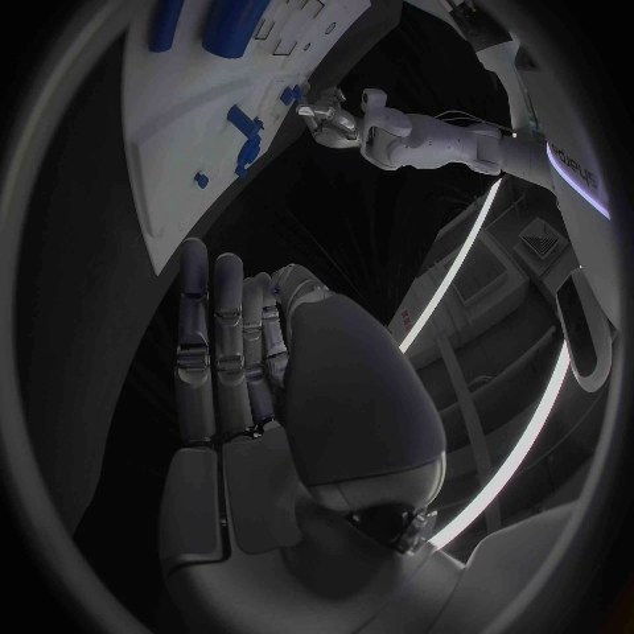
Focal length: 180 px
Point (x=404, y=204) has a depth from the camera of 1.04 m.
Measured from the camera, point (x=456, y=237) is 2.20 m away.
The camera depth at point (x=439, y=336) is 2.09 m.
